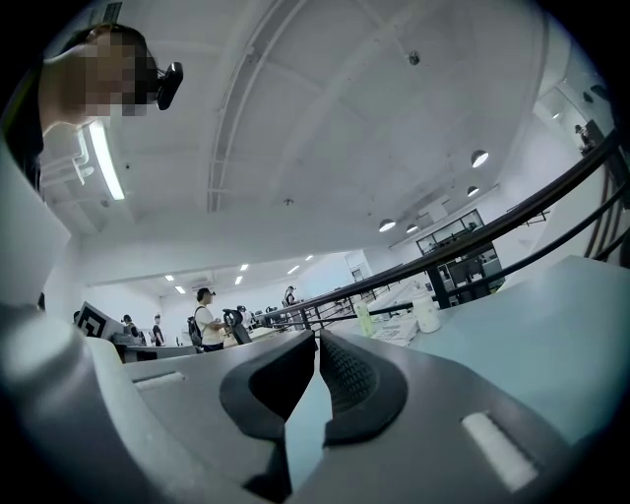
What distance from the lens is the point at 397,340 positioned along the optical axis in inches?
18.45

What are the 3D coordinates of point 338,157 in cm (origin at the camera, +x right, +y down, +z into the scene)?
(51.7, -220.2, 295.8)

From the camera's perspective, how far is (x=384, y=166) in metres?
3.466

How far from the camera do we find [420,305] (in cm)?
46.6

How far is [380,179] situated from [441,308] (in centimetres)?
432.4

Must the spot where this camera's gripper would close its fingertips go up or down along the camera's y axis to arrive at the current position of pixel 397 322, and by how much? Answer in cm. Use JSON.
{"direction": "down", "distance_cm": 25.6}

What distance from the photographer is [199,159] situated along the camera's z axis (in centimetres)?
180.6

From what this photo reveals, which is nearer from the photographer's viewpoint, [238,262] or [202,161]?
[202,161]

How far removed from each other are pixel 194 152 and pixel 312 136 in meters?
2.056

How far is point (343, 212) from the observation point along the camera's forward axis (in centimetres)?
495.7

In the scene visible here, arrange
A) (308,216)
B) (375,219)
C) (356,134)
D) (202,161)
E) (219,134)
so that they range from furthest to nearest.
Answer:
1. (375,219)
2. (308,216)
3. (356,134)
4. (202,161)
5. (219,134)

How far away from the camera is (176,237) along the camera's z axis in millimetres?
2401

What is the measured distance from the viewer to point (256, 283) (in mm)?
6101

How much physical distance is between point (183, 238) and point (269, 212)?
2.122 meters

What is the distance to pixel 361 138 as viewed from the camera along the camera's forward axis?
8.449ft

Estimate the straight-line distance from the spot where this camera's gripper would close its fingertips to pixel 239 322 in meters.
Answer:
1.352

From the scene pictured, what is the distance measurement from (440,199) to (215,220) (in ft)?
24.944

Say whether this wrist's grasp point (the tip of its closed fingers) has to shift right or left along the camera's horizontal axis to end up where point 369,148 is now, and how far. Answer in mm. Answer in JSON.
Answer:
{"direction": "right", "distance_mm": 1255}

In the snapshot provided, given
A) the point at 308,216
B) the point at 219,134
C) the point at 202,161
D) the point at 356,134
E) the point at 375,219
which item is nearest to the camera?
the point at 219,134

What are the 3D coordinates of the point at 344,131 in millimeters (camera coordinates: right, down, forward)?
(562, -2423, 2360)

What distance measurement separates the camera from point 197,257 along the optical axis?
100.89 inches

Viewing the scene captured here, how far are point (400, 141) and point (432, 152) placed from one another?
1355mm

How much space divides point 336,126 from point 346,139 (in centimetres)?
38.6

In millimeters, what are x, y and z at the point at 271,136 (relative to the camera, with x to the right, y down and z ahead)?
(-751, -2056, 2088)

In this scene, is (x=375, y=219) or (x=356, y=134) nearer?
(x=356, y=134)

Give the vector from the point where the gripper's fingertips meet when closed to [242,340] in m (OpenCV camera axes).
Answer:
(-0.596, 0.647, 0.967)

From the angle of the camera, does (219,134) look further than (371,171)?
No
